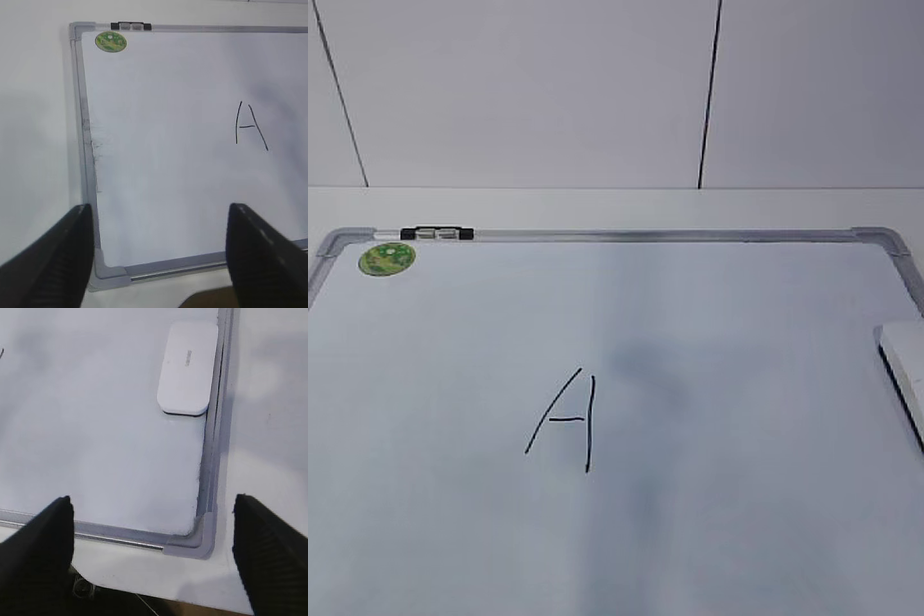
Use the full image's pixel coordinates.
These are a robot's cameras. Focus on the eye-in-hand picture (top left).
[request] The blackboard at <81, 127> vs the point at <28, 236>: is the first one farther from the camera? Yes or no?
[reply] Yes
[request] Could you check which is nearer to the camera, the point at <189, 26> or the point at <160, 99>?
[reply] The point at <160, 99>
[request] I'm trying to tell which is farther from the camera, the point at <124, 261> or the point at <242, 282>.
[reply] The point at <124, 261>
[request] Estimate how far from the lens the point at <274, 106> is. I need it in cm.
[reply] Approximately 52.9cm
